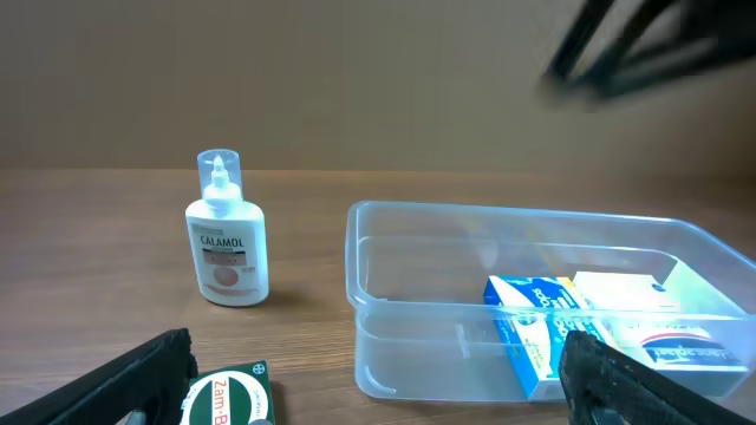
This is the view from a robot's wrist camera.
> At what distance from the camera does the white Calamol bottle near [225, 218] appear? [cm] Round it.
I'd estimate 29 centimetres.
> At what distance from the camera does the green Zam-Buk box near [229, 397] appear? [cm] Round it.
I'd estimate 24 centimetres.
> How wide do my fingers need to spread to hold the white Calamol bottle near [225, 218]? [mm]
Best guess: 59 millimetres.
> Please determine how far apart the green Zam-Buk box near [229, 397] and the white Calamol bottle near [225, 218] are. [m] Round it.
Close to 0.13 metres.
